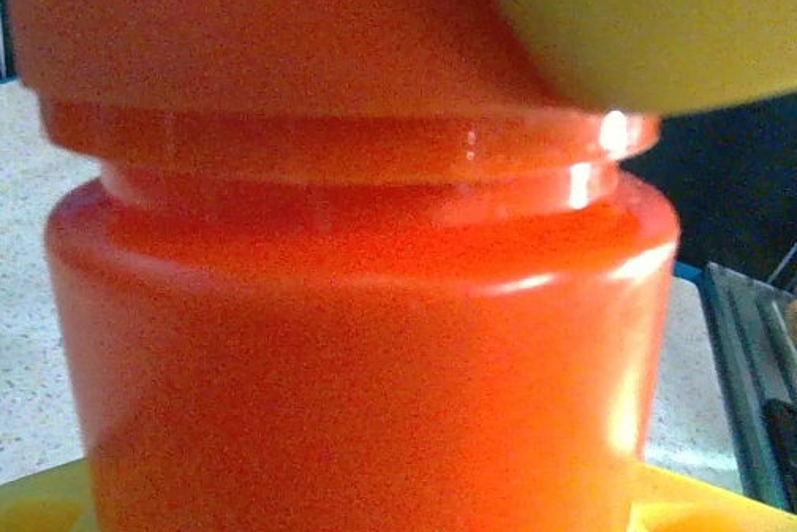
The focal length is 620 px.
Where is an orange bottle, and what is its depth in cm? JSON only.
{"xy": [362, 274], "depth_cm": 4.2}
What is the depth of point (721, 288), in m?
0.613
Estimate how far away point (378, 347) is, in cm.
4.2
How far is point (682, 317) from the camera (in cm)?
55.0
